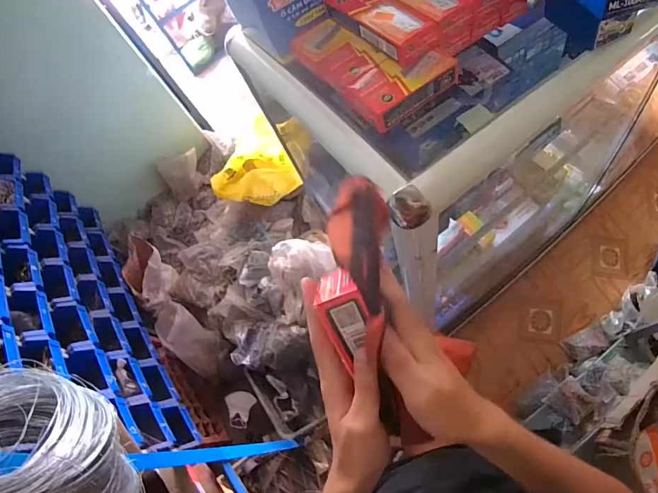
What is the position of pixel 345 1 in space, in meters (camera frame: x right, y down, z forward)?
(0.017, -0.273, 0.425)

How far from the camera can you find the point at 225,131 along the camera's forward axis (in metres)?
1.813

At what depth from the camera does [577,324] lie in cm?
131.3

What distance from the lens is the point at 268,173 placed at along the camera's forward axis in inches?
59.20

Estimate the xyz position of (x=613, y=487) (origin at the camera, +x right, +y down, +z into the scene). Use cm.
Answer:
(26.4, 21.9, 28.8)

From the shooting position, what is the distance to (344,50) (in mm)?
436

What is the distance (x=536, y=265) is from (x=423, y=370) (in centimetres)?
136.0

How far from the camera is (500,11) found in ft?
1.380

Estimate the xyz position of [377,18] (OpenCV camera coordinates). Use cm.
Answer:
(4.8, -23.3, 39.6)

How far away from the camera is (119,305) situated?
51.14 inches

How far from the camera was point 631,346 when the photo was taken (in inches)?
42.73

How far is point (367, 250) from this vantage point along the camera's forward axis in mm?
293

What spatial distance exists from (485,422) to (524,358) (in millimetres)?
1225

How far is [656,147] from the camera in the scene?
1.428 metres
